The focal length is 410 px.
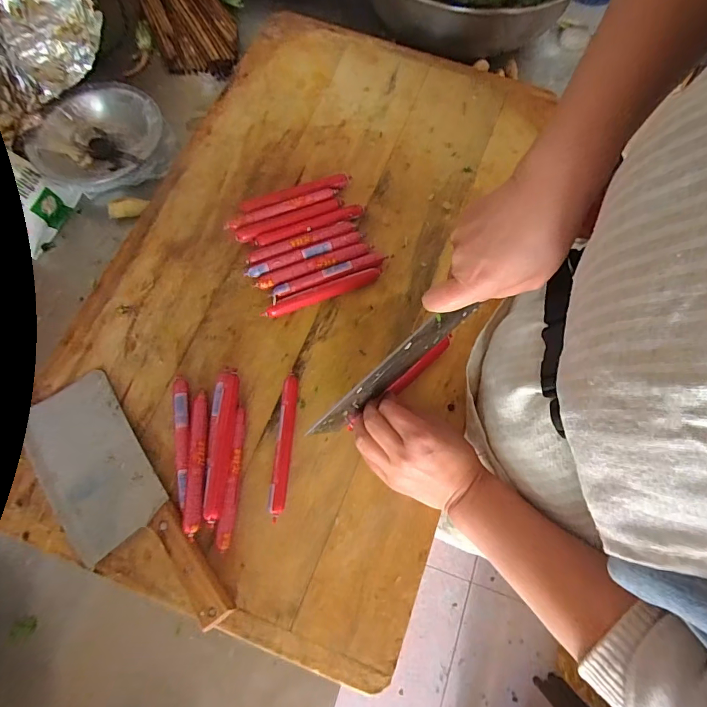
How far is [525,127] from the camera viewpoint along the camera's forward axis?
56.5cm

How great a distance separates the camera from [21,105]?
0.563m

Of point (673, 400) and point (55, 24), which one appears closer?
point (673, 400)

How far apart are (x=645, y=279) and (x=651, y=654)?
21.9cm

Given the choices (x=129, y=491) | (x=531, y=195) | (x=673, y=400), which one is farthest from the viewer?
(x=129, y=491)

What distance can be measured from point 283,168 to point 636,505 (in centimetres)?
52.0

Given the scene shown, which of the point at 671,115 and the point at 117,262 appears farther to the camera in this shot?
the point at 117,262

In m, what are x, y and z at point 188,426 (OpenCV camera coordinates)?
(-0.166, 0.073, 0.413)

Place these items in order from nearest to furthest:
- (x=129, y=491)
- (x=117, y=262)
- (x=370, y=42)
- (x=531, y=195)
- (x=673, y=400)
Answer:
1. (x=673, y=400)
2. (x=531, y=195)
3. (x=129, y=491)
4. (x=117, y=262)
5. (x=370, y=42)

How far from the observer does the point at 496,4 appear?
546 millimetres

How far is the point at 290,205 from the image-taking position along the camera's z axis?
494mm

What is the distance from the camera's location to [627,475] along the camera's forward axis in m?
0.168

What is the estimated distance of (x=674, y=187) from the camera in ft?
0.549

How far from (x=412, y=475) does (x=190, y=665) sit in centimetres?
30.1

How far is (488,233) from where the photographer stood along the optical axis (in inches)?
11.36

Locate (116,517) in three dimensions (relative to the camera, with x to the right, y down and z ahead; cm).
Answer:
(-22.5, 15.6, 38.8)

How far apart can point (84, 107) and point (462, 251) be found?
0.618 m

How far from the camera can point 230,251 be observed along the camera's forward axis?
485 millimetres

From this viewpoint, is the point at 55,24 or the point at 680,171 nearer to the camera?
the point at 680,171

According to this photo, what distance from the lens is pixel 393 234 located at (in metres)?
0.502

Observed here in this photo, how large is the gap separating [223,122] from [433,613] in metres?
1.266

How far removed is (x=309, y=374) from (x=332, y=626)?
23.7cm

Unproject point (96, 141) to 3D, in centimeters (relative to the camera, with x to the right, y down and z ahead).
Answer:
(-37.8, -31.1, 60.0)
